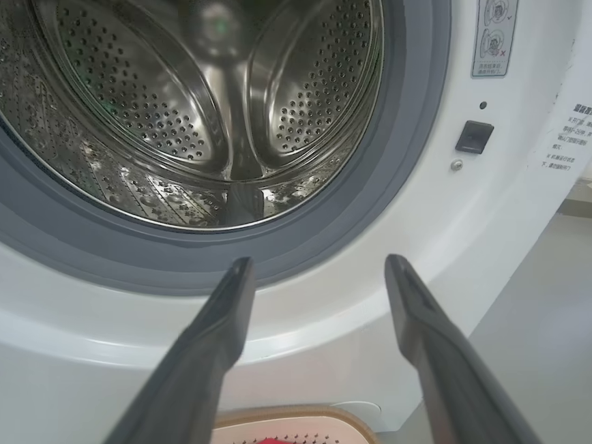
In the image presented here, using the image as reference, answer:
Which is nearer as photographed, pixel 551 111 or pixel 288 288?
pixel 551 111

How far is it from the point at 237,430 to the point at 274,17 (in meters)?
0.493

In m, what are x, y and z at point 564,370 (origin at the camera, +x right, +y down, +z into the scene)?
(0.528, 0.295, 0.614)

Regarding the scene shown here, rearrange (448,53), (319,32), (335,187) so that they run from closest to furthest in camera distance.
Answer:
1. (448,53)
2. (335,187)
3. (319,32)

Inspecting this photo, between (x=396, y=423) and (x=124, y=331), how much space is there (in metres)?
0.373

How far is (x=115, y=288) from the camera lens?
0.881 ft

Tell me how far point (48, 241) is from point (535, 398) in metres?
0.734

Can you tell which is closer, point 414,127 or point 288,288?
point 414,127

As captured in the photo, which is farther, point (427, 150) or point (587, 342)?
point (587, 342)

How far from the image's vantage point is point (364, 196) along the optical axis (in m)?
0.235

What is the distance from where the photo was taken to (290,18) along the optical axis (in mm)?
425

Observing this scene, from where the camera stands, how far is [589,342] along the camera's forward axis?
0.684m

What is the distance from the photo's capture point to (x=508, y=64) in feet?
0.613

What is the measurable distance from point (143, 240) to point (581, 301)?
3.329ft

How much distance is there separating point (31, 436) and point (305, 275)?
0.352m

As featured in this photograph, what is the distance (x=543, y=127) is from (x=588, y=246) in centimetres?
116.5

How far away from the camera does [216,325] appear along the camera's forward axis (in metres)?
0.080

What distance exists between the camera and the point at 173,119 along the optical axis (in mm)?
520

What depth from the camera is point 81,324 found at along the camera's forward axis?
0.286m

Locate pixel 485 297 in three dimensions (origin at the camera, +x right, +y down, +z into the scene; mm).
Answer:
(174, 70, 297)

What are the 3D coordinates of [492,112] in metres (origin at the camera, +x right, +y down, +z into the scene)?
(0.128, -0.071, 0.205)

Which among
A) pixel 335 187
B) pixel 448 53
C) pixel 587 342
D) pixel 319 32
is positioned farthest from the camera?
pixel 587 342

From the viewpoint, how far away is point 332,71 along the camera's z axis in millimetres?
448
